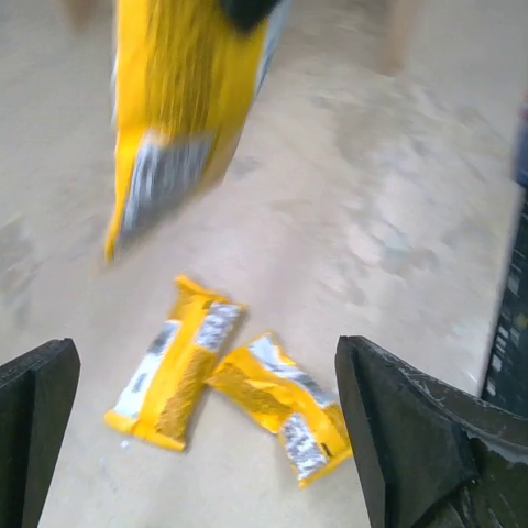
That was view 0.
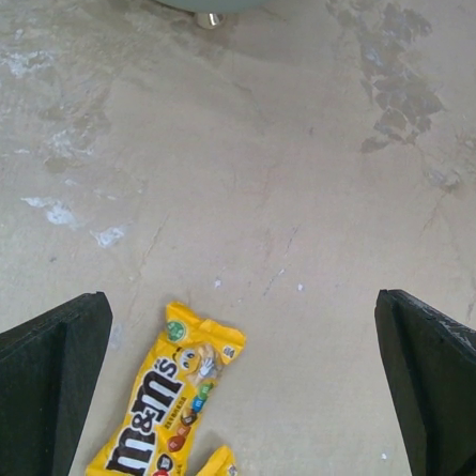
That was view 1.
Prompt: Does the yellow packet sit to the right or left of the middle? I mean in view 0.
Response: Left

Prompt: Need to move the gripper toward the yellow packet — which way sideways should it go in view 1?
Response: Left

